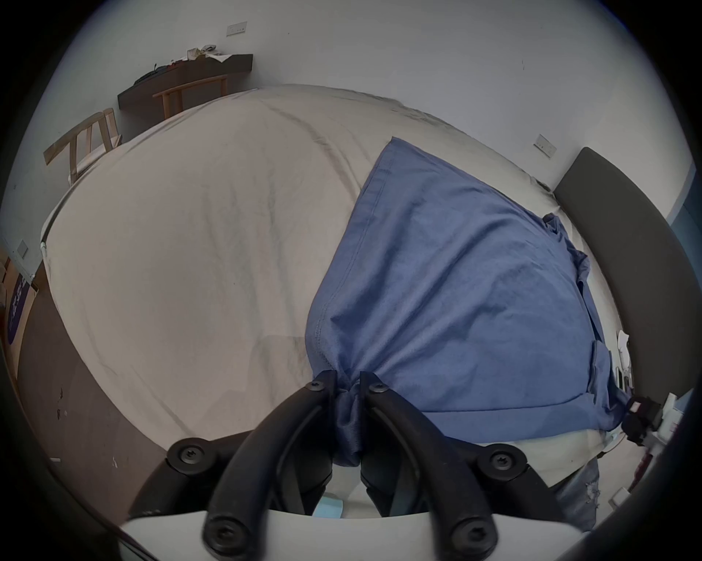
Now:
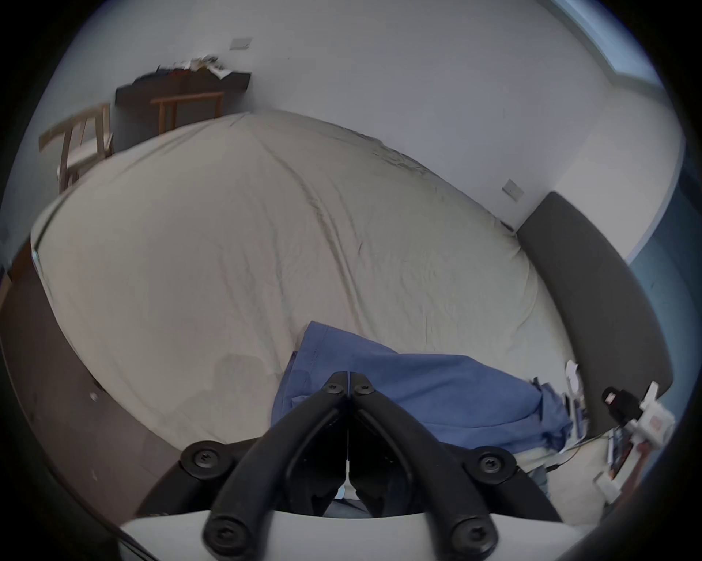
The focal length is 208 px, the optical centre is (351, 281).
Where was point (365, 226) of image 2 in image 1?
[384, 160]
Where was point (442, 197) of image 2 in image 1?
[471, 148]
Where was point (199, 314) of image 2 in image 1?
[170, 249]
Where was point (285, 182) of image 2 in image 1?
[290, 128]
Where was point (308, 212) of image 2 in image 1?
[313, 147]
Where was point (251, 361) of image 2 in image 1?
[216, 298]
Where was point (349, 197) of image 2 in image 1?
[363, 137]
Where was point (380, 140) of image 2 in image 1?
[398, 101]
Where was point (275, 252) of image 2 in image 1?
[270, 181]
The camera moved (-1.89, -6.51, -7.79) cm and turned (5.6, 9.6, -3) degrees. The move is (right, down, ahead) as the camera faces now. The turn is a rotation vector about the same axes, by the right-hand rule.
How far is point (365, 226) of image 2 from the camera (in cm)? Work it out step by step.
Same point in image 1: (384, 160)
Lens distortion: too large to triangulate
Estimated depth: about 42.9 cm
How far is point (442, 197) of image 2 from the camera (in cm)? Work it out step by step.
Same point in image 1: (471, 148)
Lens distortion: too large to triangulate
Estimated depth: about 86.8 cm
